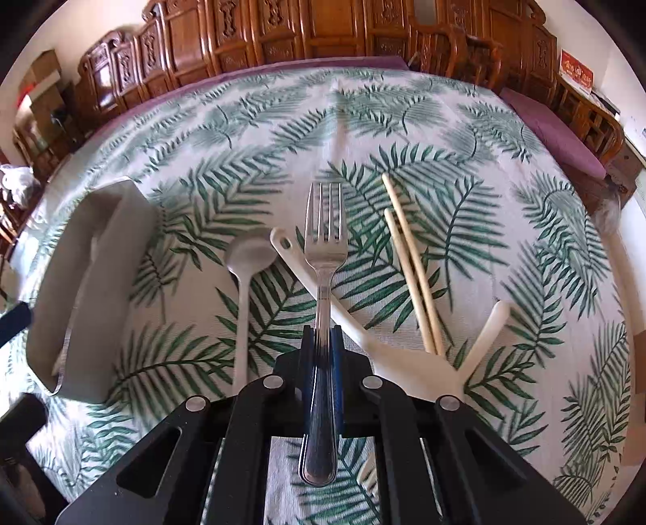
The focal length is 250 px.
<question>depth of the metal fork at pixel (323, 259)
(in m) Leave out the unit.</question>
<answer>0.151</answer>
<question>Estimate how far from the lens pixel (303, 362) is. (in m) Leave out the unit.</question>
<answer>0.093</answer>
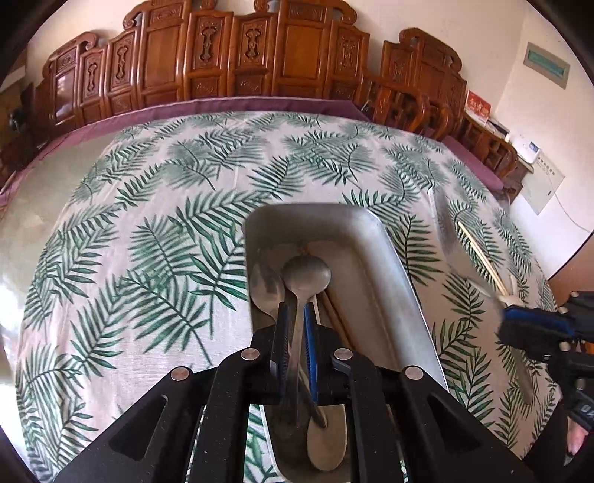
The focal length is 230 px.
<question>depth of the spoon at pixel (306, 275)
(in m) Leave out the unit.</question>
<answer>0.201</answer>
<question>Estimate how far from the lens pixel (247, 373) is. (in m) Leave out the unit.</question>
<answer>0.071</answer>
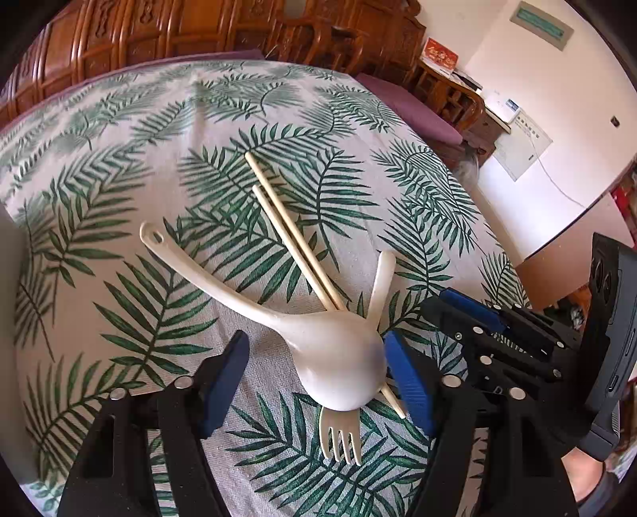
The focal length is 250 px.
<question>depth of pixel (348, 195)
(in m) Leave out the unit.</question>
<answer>0.210</answer>
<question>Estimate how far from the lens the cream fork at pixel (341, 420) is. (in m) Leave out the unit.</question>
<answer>0.119</answer>
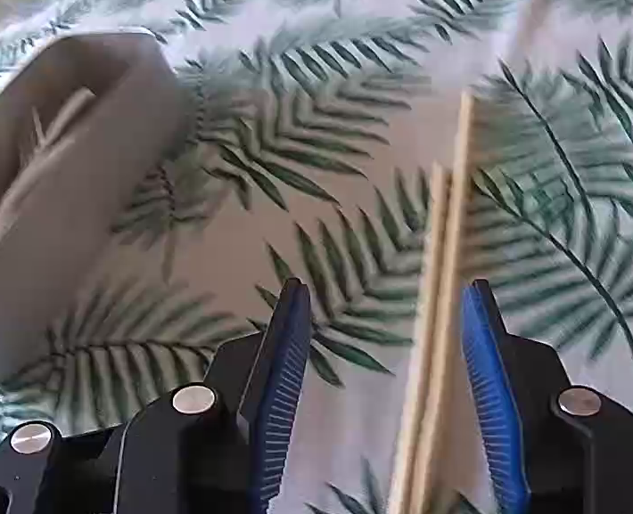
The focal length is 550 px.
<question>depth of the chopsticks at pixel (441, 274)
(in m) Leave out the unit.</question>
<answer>0.209</answer>
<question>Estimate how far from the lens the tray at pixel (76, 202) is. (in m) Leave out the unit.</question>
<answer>0.254</answer>
